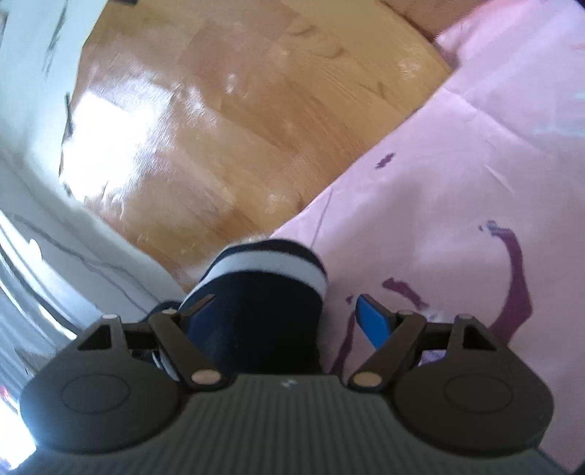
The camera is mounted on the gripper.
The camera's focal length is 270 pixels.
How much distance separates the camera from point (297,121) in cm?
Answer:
It's 38.6 cm away.
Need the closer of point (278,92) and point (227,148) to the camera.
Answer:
Should be point (278,92).
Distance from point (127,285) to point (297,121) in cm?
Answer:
Close to 71.2 cm.
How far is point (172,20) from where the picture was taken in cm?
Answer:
Maybe 30.7 cm.
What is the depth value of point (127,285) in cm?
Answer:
It's roughly 74.8 cm from the lens.
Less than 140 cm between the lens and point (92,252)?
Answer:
Yes
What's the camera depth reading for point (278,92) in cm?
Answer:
About 36.3 cm from the camera.
